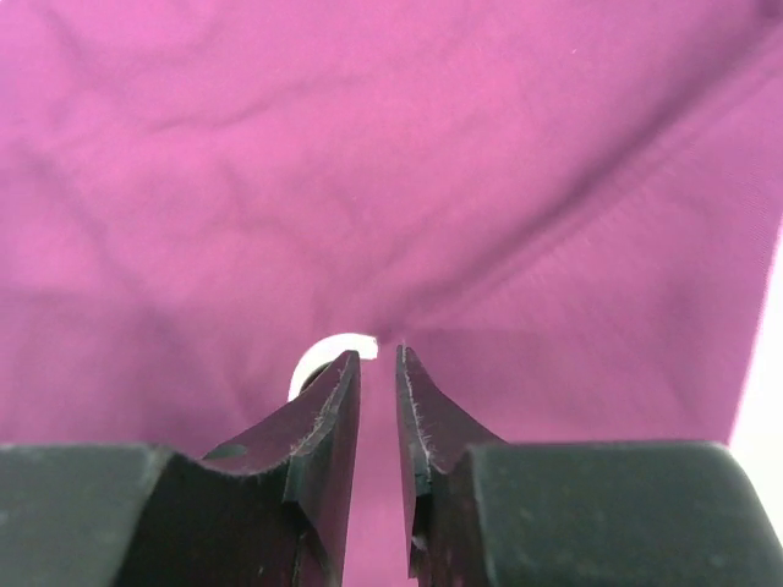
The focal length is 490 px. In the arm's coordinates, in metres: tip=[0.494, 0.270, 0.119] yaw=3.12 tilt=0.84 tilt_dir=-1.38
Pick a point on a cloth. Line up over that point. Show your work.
Cloth: at (523, 190)
Where the gripper would land: (422, 328)
Offset right in the picture ≈ 0.046 m
Offset up in the picture ≈ 0.060 m
Picture right, in the arm's axes = (cos(yaw), sin(yaw)) = (cos(3.12), sin(3.12)) = (-1.000, 0.022)
Picture up, in the arm's axes = (-sin(yaw), cos(yaw)) = (-0.022, -1.000)
Move = offset right × picture right + offset up × picture up = 0.046 × (-1.000, 0.022) + 0.060 × (-0.022, -1.000) = (-0.047, -0.059) m
New position = tip + move = (0.494, 0.270) + (-0.047, -0.059) = (0.447, 0.211) m
Distance to move = √((-0.047)² + (-0.059)²) = 0.075 m
Lined up to begin with (within 0.02 m)? 0.075 ≥ 0.02, so no
